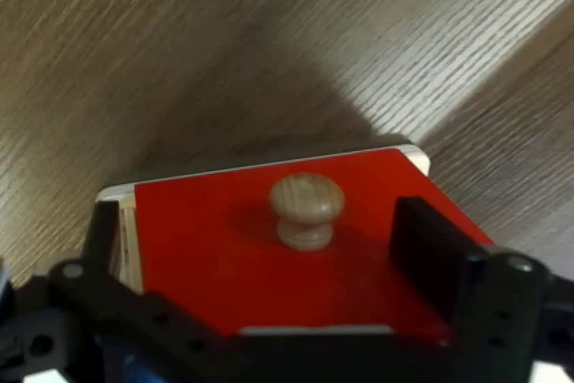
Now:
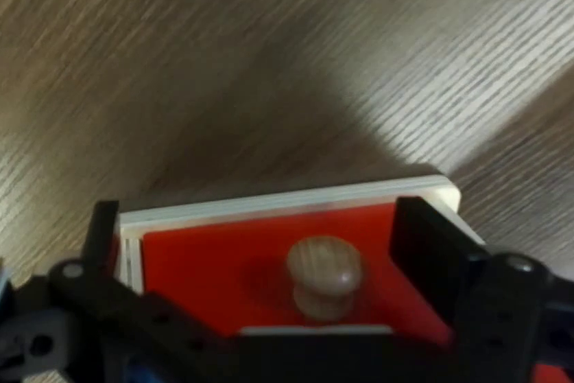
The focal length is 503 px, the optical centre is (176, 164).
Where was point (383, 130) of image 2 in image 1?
[357, 103]
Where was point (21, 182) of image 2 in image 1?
[21, 159]
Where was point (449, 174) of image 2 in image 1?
[419, 143]
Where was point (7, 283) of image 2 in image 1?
on the gripper
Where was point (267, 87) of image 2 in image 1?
[249, 65]
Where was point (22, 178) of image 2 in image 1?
[22, 155]
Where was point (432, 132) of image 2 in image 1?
[402, 104]
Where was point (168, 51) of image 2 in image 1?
[157, 32]
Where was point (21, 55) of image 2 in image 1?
[20, 37]
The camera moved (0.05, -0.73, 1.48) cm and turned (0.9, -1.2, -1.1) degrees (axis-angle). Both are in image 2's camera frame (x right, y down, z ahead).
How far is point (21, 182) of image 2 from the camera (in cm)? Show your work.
In image 1: (21, 159)
Lens distortion: small
With the camera's turn undone = (21, 159) rotated by (-0.9, 1.2, 1.1) degrees = (33, 164)
Disparity in y = 164 − 182 = -18 px
Pixels from centre = 164 − 164 = 0 px
Depth = (focal length × move down − pixels from centre × move ahead) ÷ disparity = (503 × (-0.73) − 0 × 1.48) ÷ (-18) = (-367.19 − 0) ÷ (-18) = -367.19 ÷ (-18) = 20.4 cm
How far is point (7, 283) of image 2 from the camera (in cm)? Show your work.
In image 1: it moves with the camera, so can't triangulate
Estimated depth ≈ 11.2 cm
